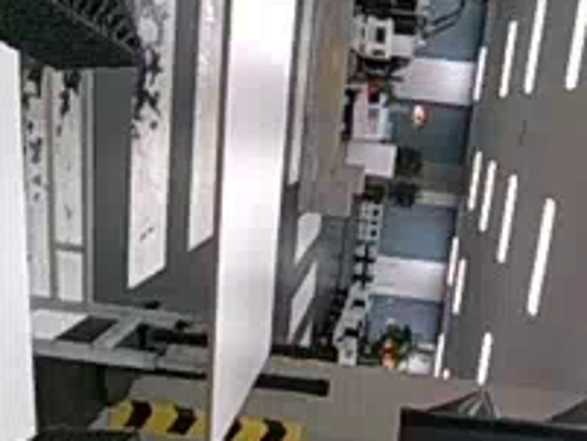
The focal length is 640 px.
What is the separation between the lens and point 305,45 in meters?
6.17

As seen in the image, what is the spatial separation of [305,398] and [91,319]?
3.139ft

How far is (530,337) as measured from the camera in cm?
654.0

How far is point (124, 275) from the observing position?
2.71 m

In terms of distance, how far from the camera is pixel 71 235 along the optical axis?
2.24m

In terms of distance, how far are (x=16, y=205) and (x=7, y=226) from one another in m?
0.02

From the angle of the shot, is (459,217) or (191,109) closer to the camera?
(191,109)

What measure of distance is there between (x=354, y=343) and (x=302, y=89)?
18.275 ft

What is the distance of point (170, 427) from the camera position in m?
2.67

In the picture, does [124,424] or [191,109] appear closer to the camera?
[124,424]

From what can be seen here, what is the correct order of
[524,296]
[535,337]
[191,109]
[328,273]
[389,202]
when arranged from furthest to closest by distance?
[389,202] → [328,273] → [524,296] → [535,337] → [191,109]

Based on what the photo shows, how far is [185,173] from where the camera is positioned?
3.23 m

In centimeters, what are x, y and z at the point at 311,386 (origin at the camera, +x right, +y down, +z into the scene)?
(7.6, 66.6, 251.5)

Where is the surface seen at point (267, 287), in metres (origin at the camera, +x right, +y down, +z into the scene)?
(-0.066, 0.187, 1.769)

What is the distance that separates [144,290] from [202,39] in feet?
4.21

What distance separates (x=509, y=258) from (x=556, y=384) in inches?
117.92

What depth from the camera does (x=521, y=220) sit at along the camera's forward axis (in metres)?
7.77

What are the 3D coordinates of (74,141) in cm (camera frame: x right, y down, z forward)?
(-70.1, -25.4, 218.4)

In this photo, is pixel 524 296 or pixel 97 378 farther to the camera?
pixel 524 296

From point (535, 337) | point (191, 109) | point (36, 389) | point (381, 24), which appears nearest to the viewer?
point (36, 389)

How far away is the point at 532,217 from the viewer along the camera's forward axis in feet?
23.29

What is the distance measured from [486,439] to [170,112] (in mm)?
1992

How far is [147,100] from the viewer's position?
8.930 ft
